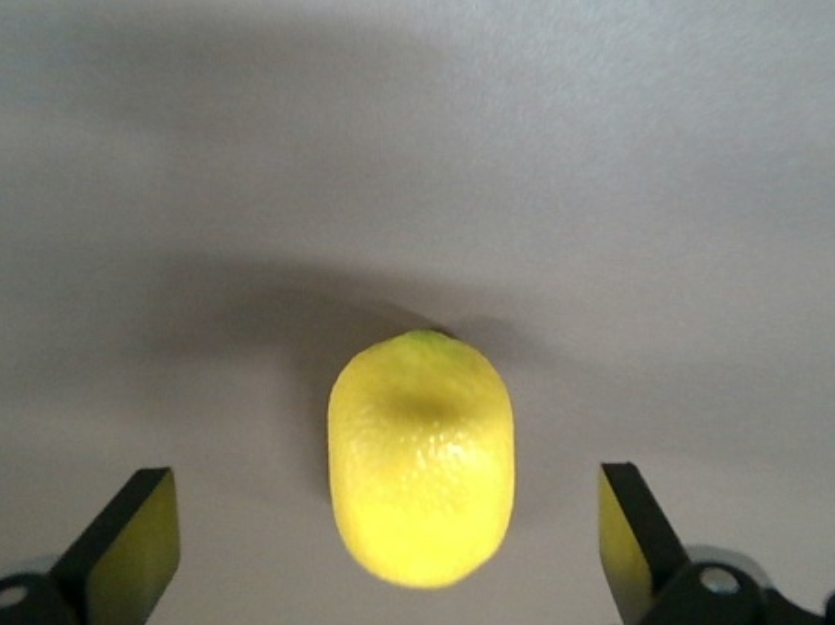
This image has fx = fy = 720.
<question>Is my end effector aligned on the lemon at 418,459 inside 3 cm?
1: Yes
2: No</question>
<answer>1</answer>
<question>how far is the lemon at 418,459 in front of gripper along the direction its pointing
1: 2.0 cm
2: 3.4 cm
3: 6.0 cm
4: 10.4 cm</question>
<answer>2</answer>
